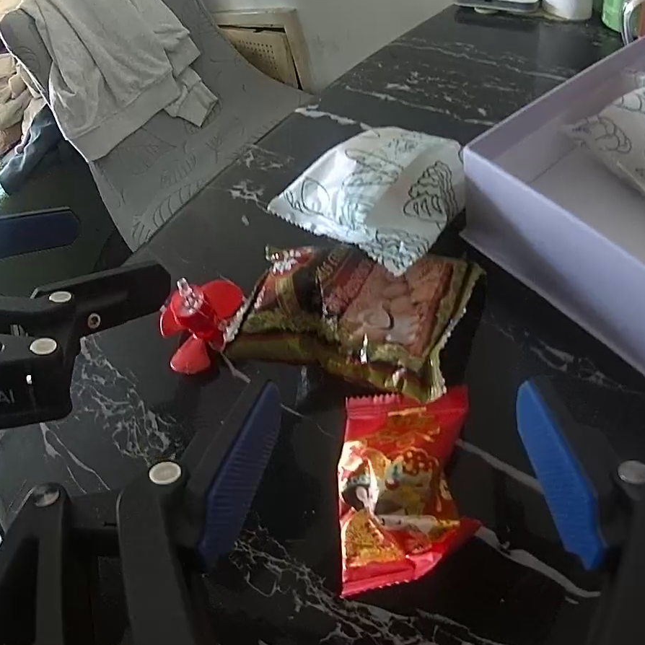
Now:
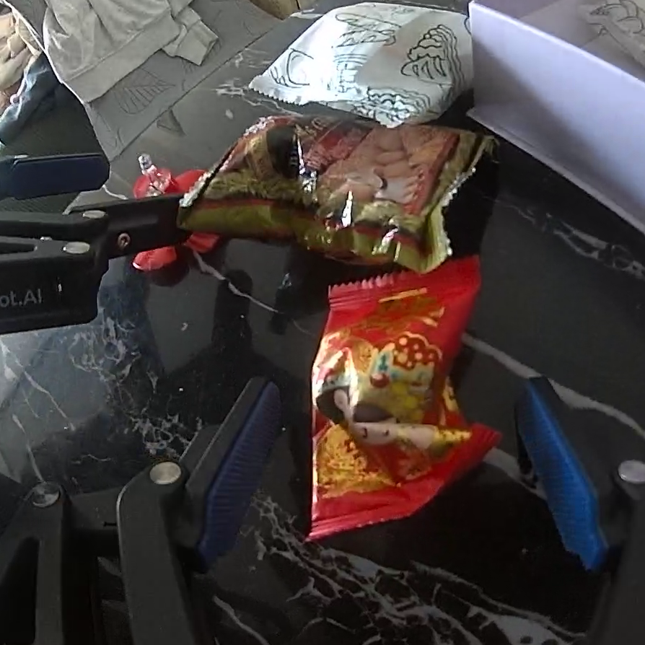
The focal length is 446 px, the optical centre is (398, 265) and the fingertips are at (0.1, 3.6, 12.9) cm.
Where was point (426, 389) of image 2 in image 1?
[427, 487]
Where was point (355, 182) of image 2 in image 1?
[369, 325]
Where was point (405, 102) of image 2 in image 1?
[408, 248]
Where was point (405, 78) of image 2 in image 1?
[407, 218]
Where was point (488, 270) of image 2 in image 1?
[474, 384]
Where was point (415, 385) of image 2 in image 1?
[419, 486]
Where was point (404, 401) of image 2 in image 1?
[410, 497]
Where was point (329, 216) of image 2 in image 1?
[349, 354]
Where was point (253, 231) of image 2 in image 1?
[284, 358]
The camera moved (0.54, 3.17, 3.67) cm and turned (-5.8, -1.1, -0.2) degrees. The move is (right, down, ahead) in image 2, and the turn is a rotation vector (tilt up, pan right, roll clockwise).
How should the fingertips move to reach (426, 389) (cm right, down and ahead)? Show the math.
In image 1: (427, 487)
Lens distortion: too large to triangulate
Depth ≈ 11.4 cm
Right of the camera = (x - centre x) × depth / focal length = (426 - 398) × 11.4 / 446 = 0.7 cm
Down from the camera = (y - centre y) × depth / focal length = (389 - 265) × 11.4 / 446 = 3.2 cm
Offset = (right, down, depth) - fingertips = (0.7, 3.2, 11.4) - (0.1, 3.6, 12.9) = (0.6, -0.4, -1.5) cm
Would closing now pinch that exact spot? yes
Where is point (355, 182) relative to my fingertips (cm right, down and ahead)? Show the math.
In image 1: (369, 325)
Lens distortion: small
Without the rotation = (369, 325) rotated by (5.8, 1.1, 0.2) degrees = (378, 279)
Disparity in y = 279 - 182 = 97 px
Pixels from centre = 279 - 265 = 14 px
Depth = (focal length × move down - pixels from centre × move ahead) / disparity = (446 × 3.17 - 14 × 3.67) / 97 = (1413.82 - 51.38) / 97 = 1362.44 / 97 = 14.0 cm
Right of the camera = (x - centre x) × depth / focal length = (355 - 398) × 14.0 / 446 = -1.3 cm
Down from the camera = (y - centre y) × depth / focal length = (182 - 265) × 14.0 / 446 = -2.6 cm
Offset = (right, down, depth) - fingertips = (-1.3, -2.6, 14.0) - (0.1, 3.6, 12.9) = (-1.4, -6.2, 1.1) cm
Would closing now pinch that exact spot? no
